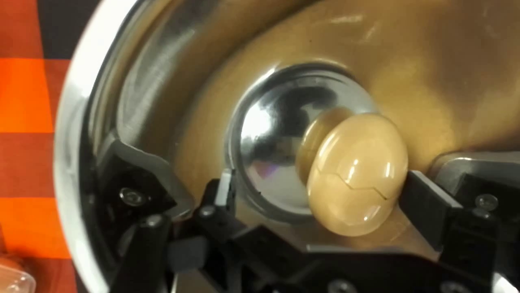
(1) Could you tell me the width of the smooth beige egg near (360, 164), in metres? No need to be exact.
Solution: It measures about 0.05 metres.
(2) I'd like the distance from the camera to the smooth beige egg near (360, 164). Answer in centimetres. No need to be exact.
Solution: The depth is 14 centimetres.
